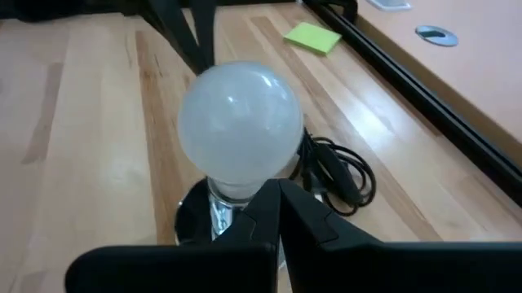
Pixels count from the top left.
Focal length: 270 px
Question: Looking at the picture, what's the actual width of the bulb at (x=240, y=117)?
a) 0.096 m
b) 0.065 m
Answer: b) 0.065 m

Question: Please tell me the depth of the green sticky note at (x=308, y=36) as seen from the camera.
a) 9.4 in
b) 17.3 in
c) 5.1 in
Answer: b) 17.3 in

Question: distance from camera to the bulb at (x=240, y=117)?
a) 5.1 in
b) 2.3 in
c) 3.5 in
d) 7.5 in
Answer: a) 5.1 in

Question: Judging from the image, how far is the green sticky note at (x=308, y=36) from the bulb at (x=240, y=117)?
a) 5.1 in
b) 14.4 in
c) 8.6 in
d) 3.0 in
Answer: b) 14.4 in

